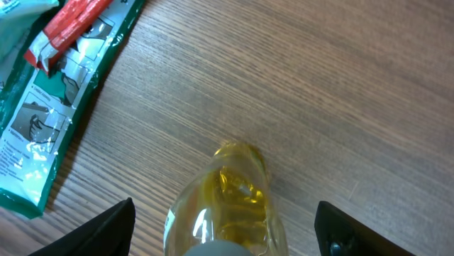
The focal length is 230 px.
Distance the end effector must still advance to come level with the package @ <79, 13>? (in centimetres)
Something like 14.3 cm.
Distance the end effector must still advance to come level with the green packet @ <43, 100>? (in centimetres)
Something like 13.0 cm.
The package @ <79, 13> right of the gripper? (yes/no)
no
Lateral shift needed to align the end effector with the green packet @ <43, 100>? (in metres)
From here, 0.169 m to the left.
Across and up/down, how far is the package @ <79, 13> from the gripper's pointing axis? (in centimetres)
The gripper should go 12.4 cm to the left and 7.9 cm up.
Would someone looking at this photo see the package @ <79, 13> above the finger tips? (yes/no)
Yes.
